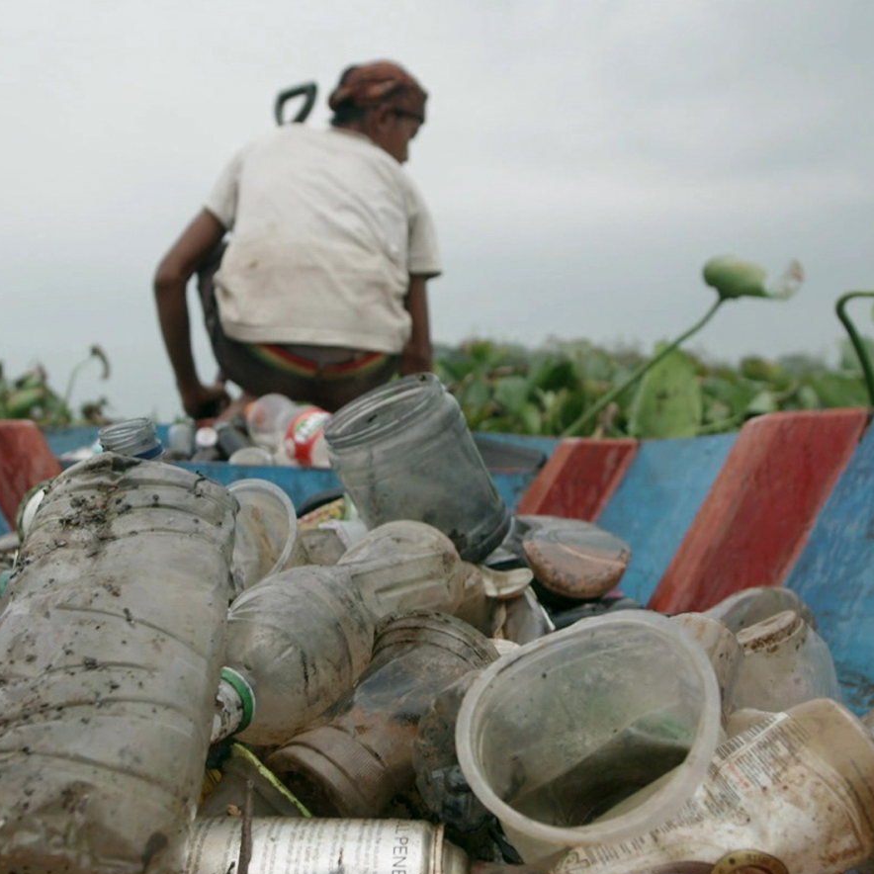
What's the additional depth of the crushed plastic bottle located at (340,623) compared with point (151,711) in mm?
~167 mm

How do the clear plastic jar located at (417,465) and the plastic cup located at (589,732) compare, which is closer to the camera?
the plastic cup

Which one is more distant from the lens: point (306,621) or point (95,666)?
point (306,621)

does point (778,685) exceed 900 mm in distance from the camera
no

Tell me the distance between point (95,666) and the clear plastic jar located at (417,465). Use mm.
~431 mm

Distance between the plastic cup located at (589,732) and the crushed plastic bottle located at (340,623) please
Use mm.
~165 mm

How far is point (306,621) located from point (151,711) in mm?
~166 mm

